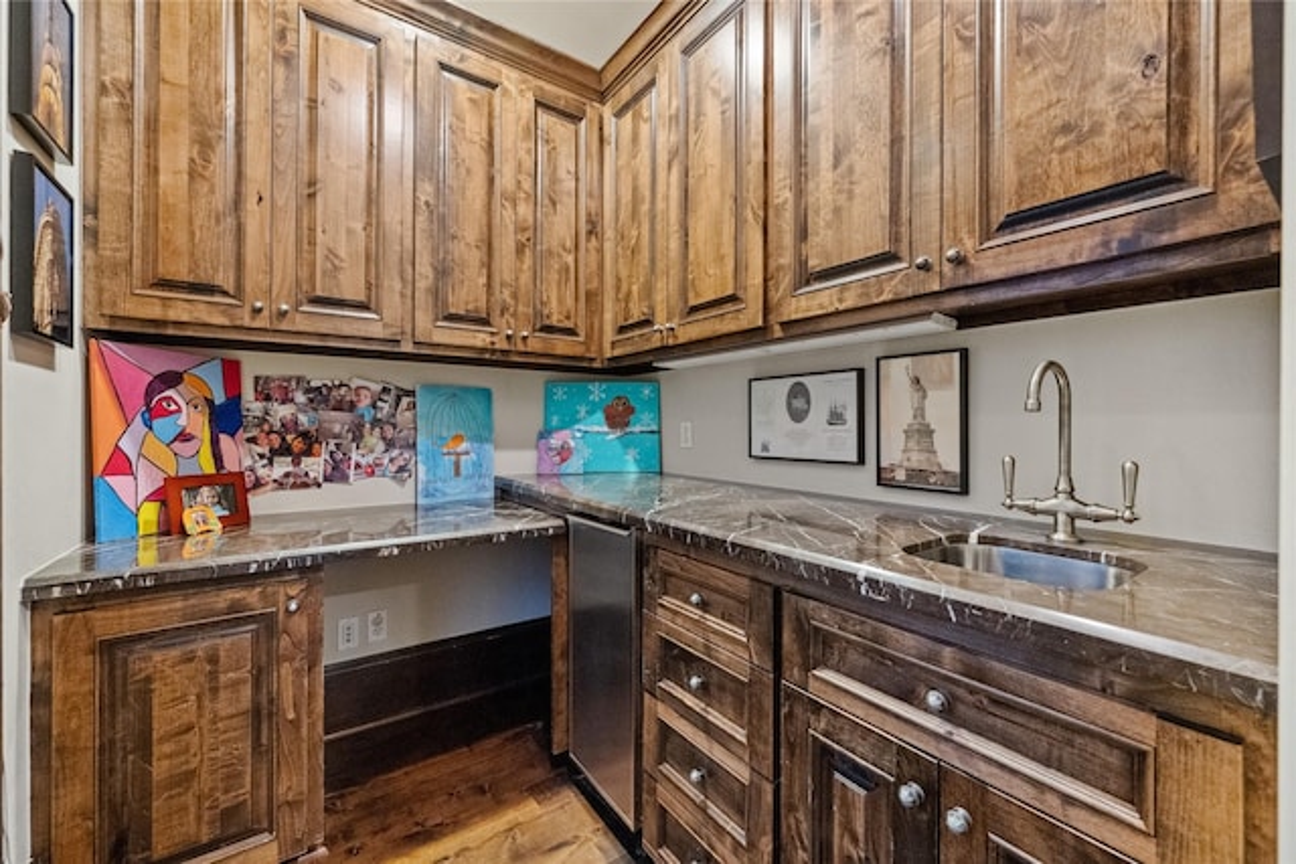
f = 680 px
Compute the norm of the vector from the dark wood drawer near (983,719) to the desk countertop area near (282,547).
About 1.52 m
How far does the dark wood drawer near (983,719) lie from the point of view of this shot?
About 1.01 m
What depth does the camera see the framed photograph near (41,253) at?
About 1.34 m
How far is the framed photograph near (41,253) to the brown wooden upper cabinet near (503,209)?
About 1.17 m
